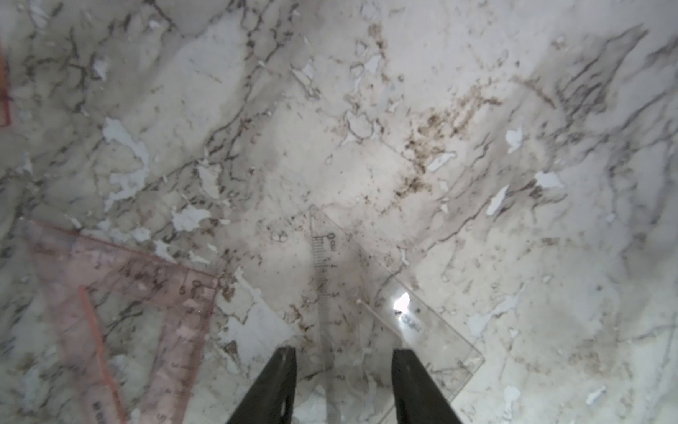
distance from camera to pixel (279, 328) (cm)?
about 9.9 centimetres

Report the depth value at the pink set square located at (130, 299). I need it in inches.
about 3.8 inches

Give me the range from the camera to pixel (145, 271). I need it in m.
about 0.095 metres

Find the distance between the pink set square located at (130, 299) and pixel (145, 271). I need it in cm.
about 1.2 centimetres

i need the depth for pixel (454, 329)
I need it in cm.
about 10.1 centimetres

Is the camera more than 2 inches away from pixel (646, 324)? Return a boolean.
true

